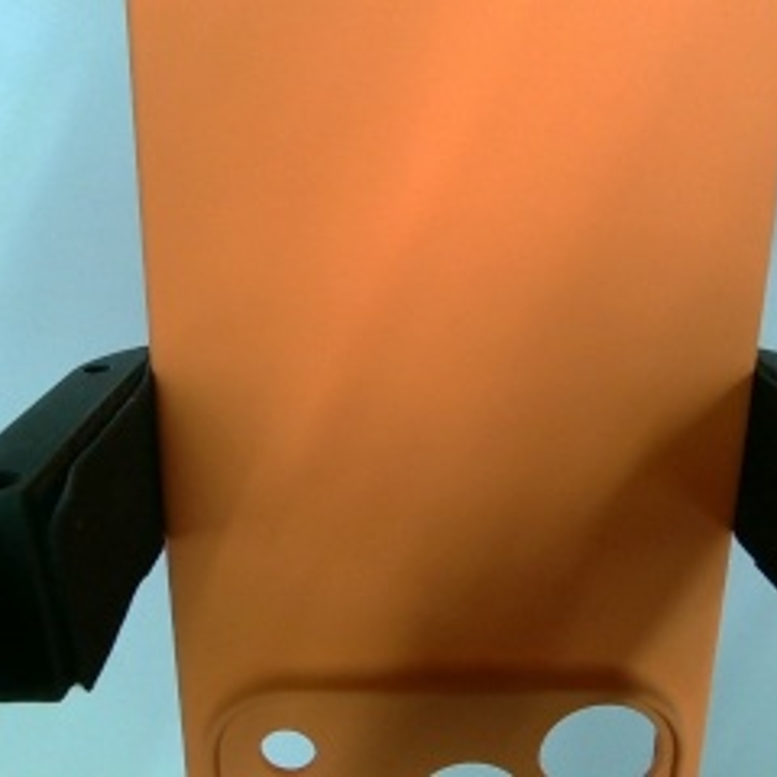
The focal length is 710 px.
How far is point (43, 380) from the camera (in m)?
0.214
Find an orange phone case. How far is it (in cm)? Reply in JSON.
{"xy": [461, 179], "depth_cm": 7.6}
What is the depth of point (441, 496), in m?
0.085
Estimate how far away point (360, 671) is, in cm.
9.0
